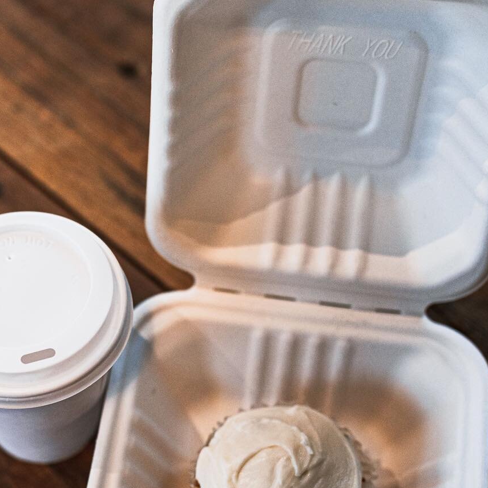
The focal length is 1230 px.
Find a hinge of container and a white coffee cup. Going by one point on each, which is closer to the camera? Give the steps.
Hinge of container: pixel (321, 302), depth ~ 50.7 cm
White coffee cup: pixel (25, 327), depth ~ 44.4 cm
Comparison: 44.4 < 50.7
Answer: white coffee cup
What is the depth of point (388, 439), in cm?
51.6
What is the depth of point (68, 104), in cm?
60.0
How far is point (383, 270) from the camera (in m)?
0.494
